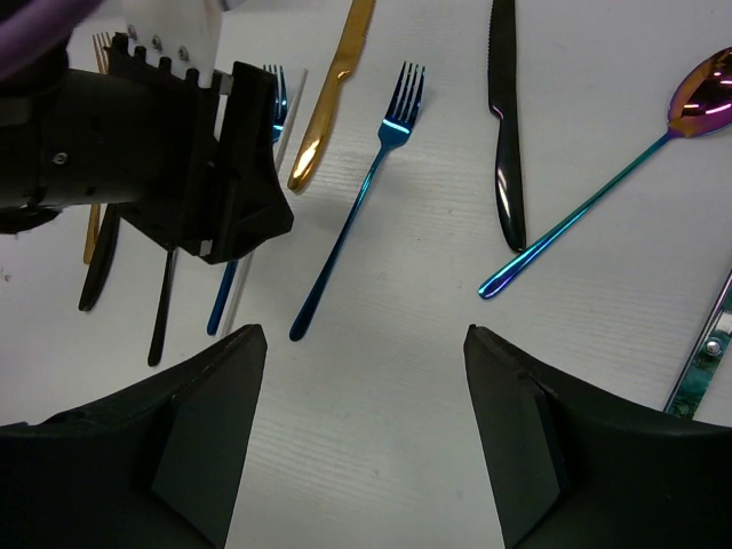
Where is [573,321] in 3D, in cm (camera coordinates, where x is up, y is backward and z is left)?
(-3.0, -27.3, -12.9)

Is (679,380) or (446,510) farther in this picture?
(446,510)

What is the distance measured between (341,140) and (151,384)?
27.6 centimetres

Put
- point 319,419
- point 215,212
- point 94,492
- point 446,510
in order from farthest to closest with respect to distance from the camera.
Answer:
point 319,419
point 446,510
point 215,212
point 94,492

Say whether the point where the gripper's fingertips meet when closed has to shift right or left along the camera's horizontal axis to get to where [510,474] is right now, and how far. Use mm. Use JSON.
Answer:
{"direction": "right", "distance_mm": 34}

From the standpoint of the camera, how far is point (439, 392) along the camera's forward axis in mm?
289

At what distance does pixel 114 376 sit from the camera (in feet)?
1.19

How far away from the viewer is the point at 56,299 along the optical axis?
395 mm

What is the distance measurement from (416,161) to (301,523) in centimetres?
26.0

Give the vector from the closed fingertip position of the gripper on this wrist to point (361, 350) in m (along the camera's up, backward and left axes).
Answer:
(-0.032, -0.160, 0.000)

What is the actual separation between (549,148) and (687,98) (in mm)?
78

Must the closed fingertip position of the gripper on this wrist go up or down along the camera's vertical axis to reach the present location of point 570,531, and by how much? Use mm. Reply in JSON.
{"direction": "down", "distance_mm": 22}

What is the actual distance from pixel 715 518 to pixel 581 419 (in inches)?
0.97

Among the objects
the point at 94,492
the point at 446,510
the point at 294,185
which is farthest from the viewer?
the point at 294,185

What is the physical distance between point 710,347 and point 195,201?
0.932 ft

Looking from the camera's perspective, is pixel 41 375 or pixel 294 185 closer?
pixel 294 185

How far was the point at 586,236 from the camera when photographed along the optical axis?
279mm

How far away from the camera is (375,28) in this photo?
0.35m

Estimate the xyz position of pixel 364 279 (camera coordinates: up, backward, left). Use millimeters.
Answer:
(-5, -316, -2)

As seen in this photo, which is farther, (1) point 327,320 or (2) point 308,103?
(2) point 308,103

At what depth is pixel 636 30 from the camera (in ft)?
0.95

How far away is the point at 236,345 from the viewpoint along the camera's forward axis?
12.2 cm

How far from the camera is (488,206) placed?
0.30m

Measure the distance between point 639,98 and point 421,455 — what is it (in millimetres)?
266

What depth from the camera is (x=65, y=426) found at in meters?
0.07

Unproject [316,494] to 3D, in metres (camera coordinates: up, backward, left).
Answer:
(-0.149, -0.302, 0.031)

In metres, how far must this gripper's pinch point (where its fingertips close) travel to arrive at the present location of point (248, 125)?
0.12
